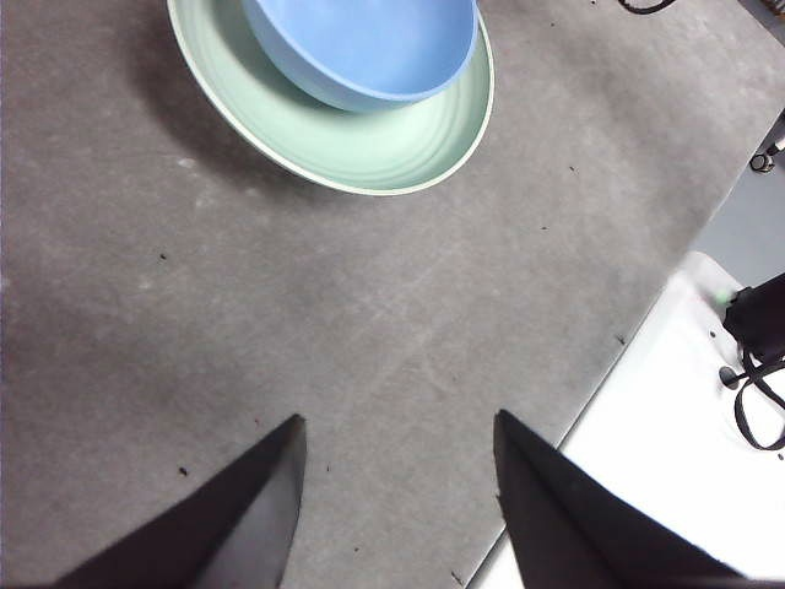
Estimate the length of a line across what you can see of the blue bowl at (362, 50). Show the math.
Physical span ~ 12.4 cm
Opposite edges: (269, 56), (470, 56)
Span in the image = 470 - 269 = 201 px
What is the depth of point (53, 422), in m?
0.269
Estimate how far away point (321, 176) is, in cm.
34.3
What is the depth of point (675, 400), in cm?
42.6
